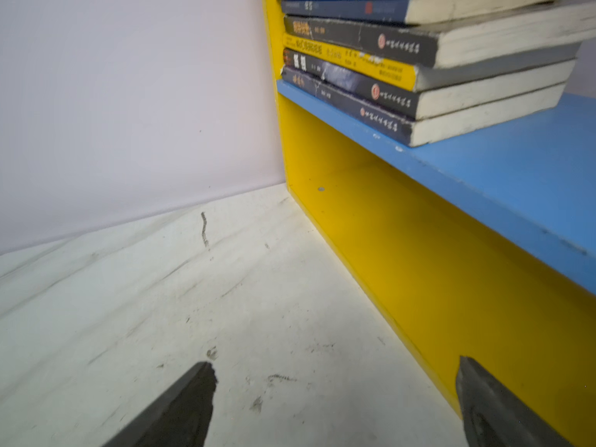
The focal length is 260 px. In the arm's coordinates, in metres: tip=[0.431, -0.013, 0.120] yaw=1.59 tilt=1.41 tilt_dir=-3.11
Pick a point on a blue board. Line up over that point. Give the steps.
Blue board: pixel (587, 180)
Going straight down, the gripper lands: below the image
Gap right in the image ≈ 0.121 m
Gap up in the image ≈ 0.061 m
Image right, in the arm's axes = (cos(yaw), sin(yaw)) = (cos(1.59), sin(1.59)) = (-0.019, 1.000)
Image up, in the arm's axes = (-sin(yaw), cos(yaw)) = (-1.000, -0.019)
Move = gap right × image right + gap up × image up = 0.121 × (-0.019, 1.000) + 0.061 × (-1.000, -0.019) = (-0.063, 0.120) m
New position = tip + move = (0.431, -0.013) + (-0.063, 0.120) = (0.368, 0.107) m
Distance to move = √((-0.063)² + 0.120²) = 0.136 m
Lined up before the move (within 0.02 m)? 0.136 ≥ 0.02, so no
